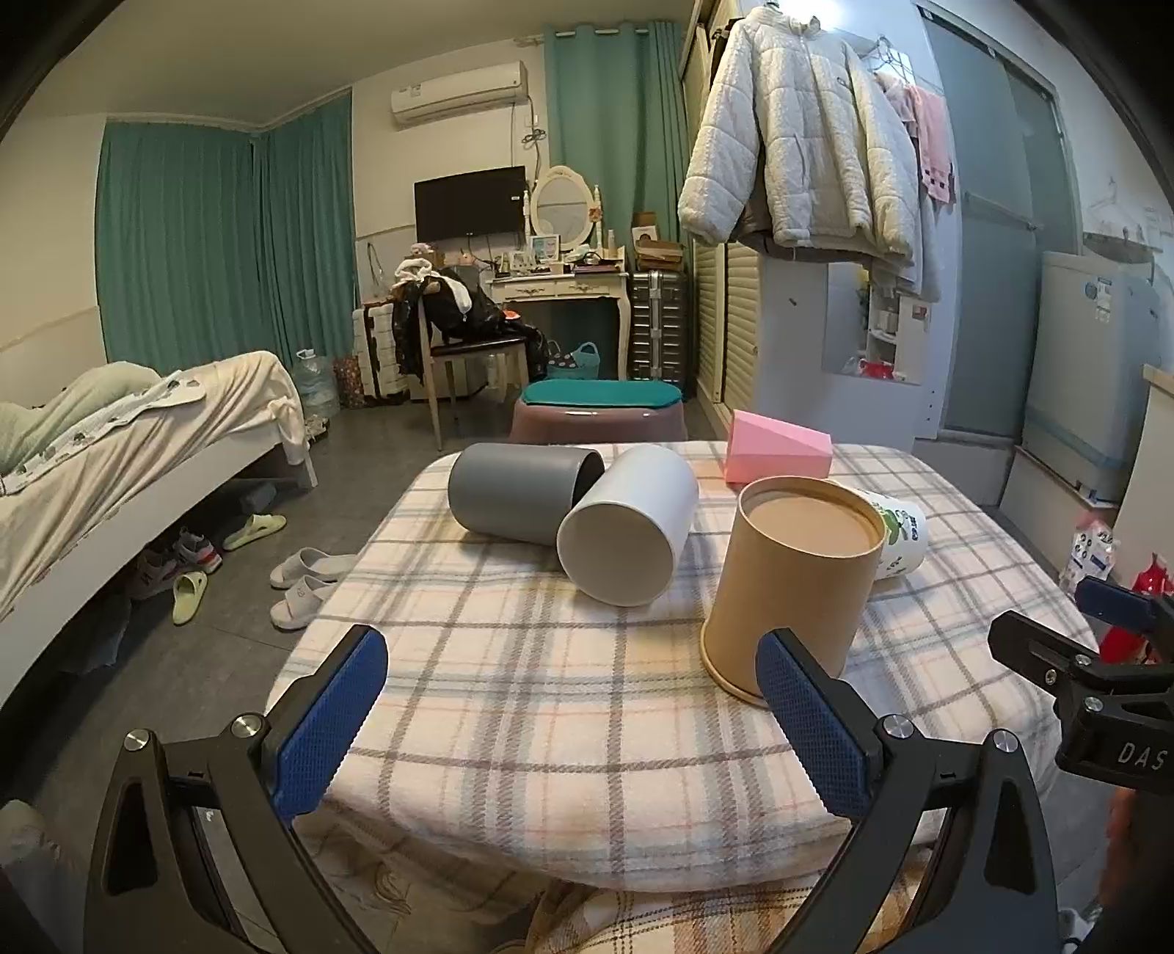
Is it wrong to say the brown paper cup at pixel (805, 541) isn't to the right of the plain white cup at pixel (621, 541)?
yes
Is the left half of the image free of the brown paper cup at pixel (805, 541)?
yes
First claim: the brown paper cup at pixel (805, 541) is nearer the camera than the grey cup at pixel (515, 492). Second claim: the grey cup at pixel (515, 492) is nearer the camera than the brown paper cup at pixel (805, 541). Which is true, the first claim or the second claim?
the first claim
